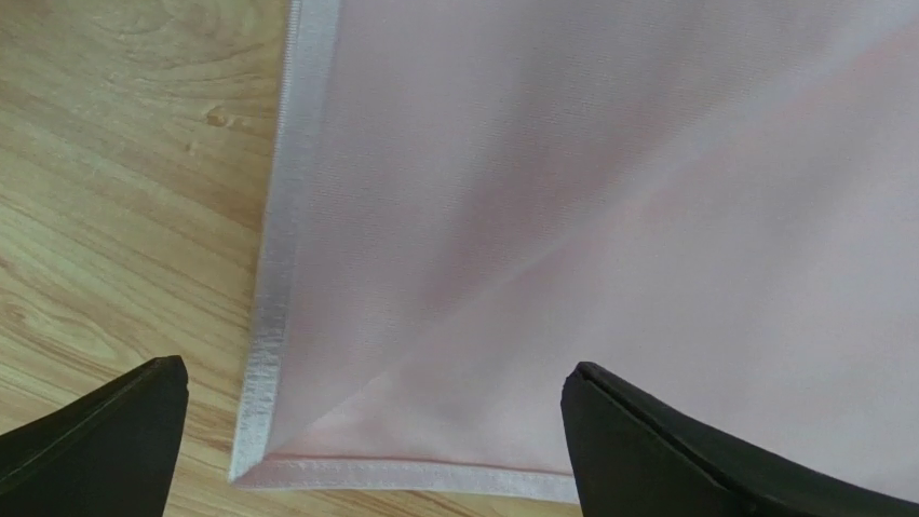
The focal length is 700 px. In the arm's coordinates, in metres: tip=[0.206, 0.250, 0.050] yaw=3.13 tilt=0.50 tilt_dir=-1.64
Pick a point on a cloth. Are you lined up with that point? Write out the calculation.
Cloth: pixel (677, 137)
Spot straight below the gripper: (367, 309)
Error right in the picture ≈ 0.076 m
Error up in the picture ≈ 0.044 m
Picture right, in the arm's axes = (cos(yaw), sin(yaw)) = (cos(3.13), sin(3.13)) = (-1.000, 0.012)
Picture up, in the arm's axes = (-sin(yaw), cos(yaw)) = (-0.012, -1.000)
Move = error right · picture right + error up · picture up = 0.076 · (-1.000, 0.012) + 0.044 · (-0.012, -1.000) = (-0.077, -0.043) m
Target = tip + move = (0.206, 0.250) + (-0.077, -0.043) = (0.129, 0.207) m
Length of the move = √((-0.077)² + (-0.043)²) = 0.088 m
Lined up (within 0.02 m)? 0.088 ≥ 0.02, so no
